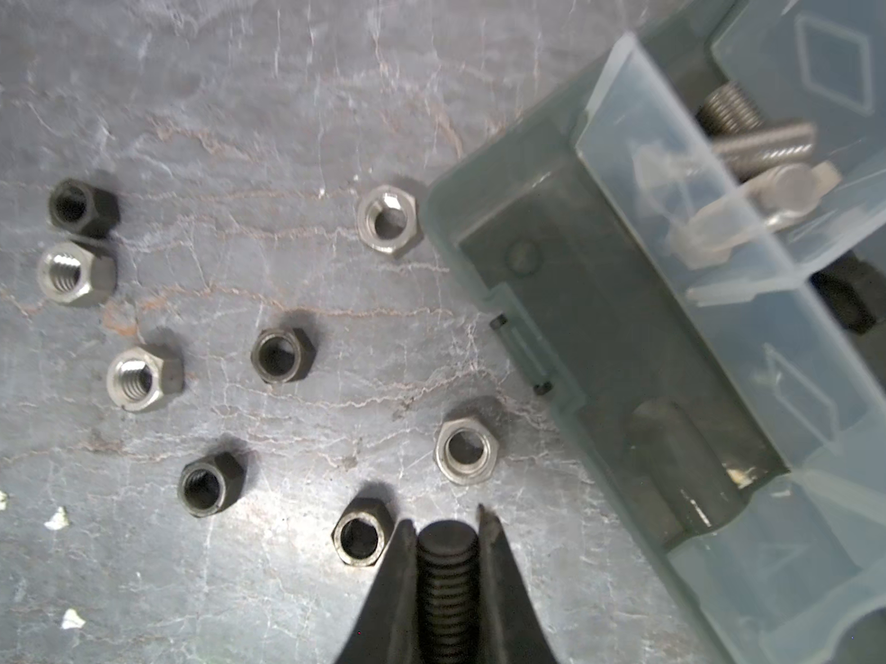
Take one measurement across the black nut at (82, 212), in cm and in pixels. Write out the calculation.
Physical span ≈ 2.0 cm
Edges: (74, 233), (93, 186)
Span in pixels = √((93 − 74)² + (233 − 186)²) = 51 px
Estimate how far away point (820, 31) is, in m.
0.115
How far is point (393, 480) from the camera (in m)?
0.158
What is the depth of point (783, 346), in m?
0.109
